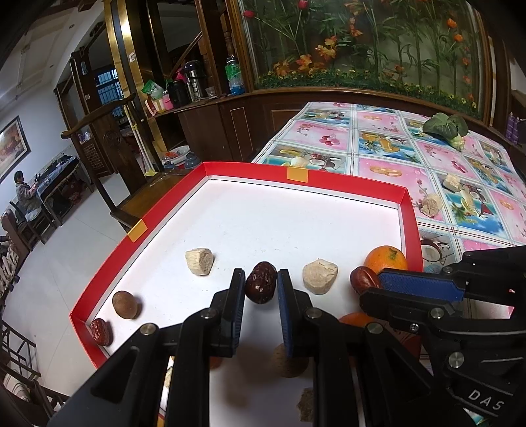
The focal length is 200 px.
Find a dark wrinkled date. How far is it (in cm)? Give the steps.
Location: (260, 286)
Opposite edges: (256, 303), (266, 261)
Apparent size = √((266 - 256)² + (303 - 261)²) = 43 px
Actual size ≈ 2.6 cm
Depth = focal length × actual size / apparent size = 200 × 2.6 / 43 = 12.1 cm
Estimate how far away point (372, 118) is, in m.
0.44
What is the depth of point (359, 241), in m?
0.17
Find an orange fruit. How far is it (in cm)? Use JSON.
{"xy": [384, 257], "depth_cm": 11.8}
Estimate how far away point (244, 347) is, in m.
0.12
